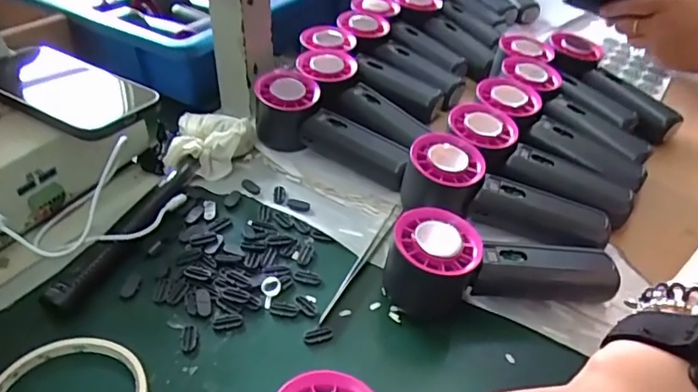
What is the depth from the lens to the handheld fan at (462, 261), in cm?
36.8
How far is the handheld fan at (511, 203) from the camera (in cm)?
42.0
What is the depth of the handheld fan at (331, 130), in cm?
48.4
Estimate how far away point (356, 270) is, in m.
0.395
